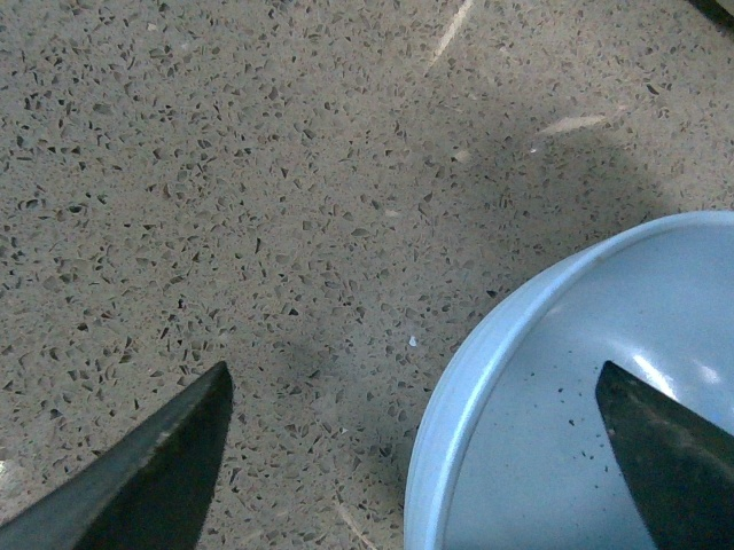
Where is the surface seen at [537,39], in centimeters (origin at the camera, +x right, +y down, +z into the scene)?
(6.0, -8.5, 15.9)

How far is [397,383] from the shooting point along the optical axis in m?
0.134

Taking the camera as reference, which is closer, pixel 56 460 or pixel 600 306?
pixel 56 460

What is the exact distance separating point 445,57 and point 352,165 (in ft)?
0.164

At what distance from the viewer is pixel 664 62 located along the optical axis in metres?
0.173

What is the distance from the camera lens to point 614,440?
0.093m

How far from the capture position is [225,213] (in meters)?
0.125

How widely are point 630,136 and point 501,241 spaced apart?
6.8 centimetres

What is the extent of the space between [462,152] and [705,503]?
10.9 centimetres

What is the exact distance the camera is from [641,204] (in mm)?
163

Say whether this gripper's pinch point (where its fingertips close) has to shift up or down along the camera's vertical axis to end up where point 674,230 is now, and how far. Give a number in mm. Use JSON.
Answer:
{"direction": "up", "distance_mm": 32}

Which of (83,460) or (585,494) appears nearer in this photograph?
(83,460)

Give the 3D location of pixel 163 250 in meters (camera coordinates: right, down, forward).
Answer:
(-0.054, -0.008, 0.120)

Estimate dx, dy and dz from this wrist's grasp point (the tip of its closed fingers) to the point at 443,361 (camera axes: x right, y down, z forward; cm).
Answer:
(1.4, 0.3, 3.6)

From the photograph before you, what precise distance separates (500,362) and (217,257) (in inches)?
3.20

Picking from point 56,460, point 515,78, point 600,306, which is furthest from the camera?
point 515,78

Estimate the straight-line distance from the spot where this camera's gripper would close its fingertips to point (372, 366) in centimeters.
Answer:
3.2

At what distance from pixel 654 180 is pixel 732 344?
6.6 cm

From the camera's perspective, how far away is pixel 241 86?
13.0 cm

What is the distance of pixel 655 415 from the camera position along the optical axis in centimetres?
8.1

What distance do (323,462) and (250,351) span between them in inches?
1.45

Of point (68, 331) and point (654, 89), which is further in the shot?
point (654, 89)

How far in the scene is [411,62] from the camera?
0.145 m

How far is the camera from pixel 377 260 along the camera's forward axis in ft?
0.444

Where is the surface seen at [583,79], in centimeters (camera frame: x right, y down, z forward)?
(7.7, -7.2, 16.2)

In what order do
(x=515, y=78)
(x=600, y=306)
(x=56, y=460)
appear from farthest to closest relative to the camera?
(x=515, y=78), (x=600, y=306), (x=56, y=460)

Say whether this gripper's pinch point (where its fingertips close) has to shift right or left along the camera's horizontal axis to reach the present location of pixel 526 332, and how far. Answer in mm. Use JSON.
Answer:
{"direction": "right", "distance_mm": 19}
